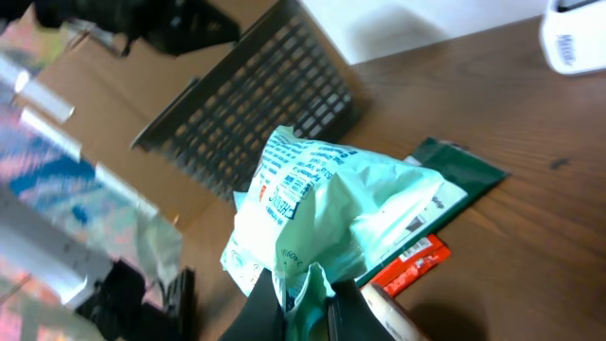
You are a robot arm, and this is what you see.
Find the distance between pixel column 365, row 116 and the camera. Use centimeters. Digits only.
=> 64.0
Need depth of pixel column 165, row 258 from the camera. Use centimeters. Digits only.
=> 103.2
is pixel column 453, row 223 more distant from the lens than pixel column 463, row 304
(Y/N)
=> Y
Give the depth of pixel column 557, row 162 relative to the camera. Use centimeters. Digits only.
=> 26.8
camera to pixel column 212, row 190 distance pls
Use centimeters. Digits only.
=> 59.0
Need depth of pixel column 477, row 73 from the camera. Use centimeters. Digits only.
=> 45.9
